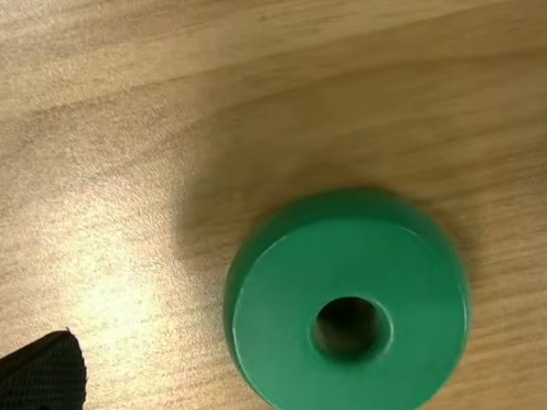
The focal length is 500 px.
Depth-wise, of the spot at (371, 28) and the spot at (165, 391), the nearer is the spot at (371, 28).
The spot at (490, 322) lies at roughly 131 mm from the camera.
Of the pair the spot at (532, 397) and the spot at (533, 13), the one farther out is the spot at (532, 397).
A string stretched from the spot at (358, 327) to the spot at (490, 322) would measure 40 mm.
